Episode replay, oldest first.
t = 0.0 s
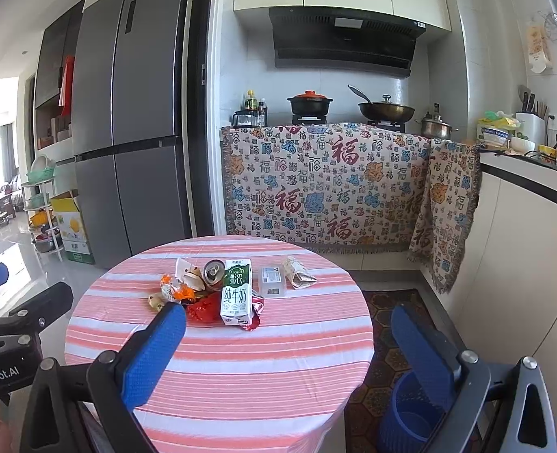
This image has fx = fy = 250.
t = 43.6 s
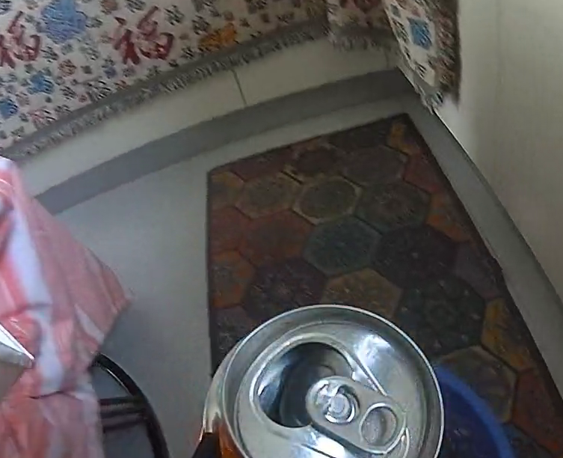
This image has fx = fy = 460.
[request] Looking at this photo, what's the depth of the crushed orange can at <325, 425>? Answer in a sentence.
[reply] From where the picture was taken, the crushed orange can at <325, 425> is about 94mm away.
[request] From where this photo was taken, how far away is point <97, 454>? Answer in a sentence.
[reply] By my estimate, point <97, 454> is 420mm from the camera.
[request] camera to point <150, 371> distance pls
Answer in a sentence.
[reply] The depth at point <150, 371> is 704mm.
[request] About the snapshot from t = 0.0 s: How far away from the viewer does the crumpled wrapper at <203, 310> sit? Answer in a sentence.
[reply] The crumpled wrapper at <203, 310> has a depth from the camera of 433mm.
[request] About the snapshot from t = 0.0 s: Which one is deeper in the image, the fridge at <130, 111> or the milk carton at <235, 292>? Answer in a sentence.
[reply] As for the milk carton at <235, 292> and the fridge at <130, 111>, the farther away is the fridge.
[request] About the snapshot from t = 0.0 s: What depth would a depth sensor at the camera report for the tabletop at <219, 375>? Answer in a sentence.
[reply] By my estimate, the tabletop at <219, 375> is 326mm from the camera.
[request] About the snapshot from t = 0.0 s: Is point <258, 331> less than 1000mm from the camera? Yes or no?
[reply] yes
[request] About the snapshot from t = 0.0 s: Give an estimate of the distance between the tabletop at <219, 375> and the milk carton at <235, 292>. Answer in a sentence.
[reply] In the real scene, the tabletop at <219, 375> and the milk carton at <235, 292> are separated by 161mm, point to point.
